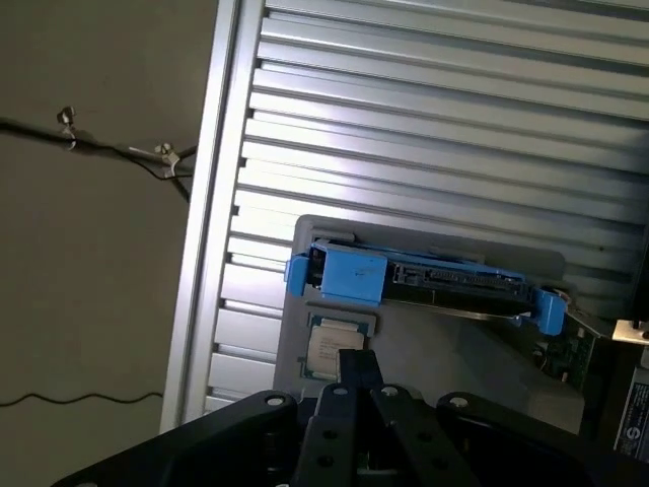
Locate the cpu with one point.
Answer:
(329,350)

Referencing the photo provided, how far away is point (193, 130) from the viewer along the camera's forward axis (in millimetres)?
1113

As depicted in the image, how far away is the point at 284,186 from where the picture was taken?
32.0cm

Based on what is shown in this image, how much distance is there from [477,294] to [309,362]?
6.84 inches

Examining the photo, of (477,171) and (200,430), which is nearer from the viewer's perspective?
(200,430)

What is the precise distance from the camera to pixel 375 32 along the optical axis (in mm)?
304

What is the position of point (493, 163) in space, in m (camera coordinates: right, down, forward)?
(0.132, -0.065, 0.309)

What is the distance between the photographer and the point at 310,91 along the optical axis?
12.25 inches

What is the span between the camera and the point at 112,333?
3.942 ft

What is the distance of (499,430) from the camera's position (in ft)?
0.30

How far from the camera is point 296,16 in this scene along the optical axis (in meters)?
0.31

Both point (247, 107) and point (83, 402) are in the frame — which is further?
point (83, 402)

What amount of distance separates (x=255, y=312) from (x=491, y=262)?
0.635 ft

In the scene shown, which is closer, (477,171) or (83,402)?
(477,171)

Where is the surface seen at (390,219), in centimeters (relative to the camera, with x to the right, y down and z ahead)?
(5.3, -2.3, 31.8)

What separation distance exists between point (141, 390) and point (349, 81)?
3.964 feet

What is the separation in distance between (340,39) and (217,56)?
0.315 feet

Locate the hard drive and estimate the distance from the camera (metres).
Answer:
[437, 279], 0.168 metres

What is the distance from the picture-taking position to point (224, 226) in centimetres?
32.3
